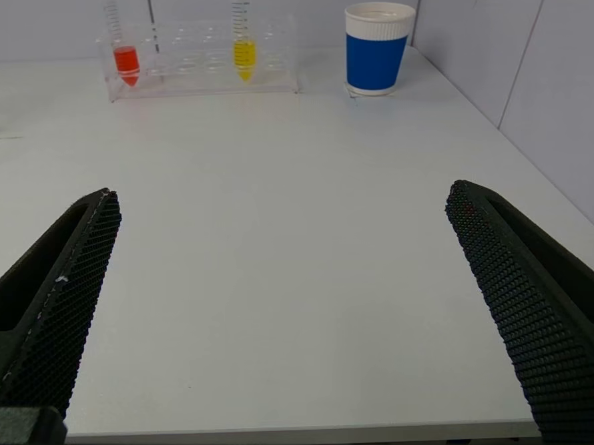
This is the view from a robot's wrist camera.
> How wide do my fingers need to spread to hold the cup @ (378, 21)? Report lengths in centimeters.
6.4
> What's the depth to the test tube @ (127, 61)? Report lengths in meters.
0.527
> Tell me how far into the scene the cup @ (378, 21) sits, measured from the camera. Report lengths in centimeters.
46.1
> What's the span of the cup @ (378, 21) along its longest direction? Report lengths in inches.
4.3
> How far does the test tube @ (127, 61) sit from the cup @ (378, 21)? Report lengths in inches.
11.6
